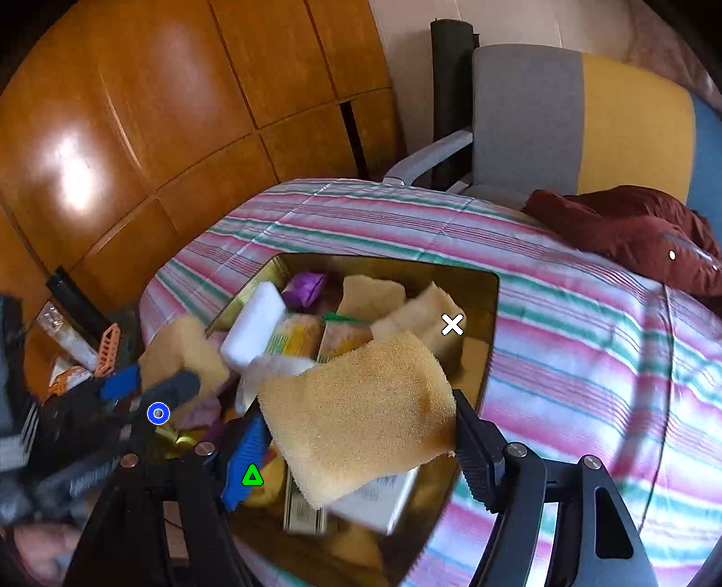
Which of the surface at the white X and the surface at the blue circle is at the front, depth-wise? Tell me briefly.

The surface at the blue circle.

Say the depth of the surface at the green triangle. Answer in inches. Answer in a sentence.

I'd estimate 2.9 inches.

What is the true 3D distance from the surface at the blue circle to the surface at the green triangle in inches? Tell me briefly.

Best guess: 3.2 inches.

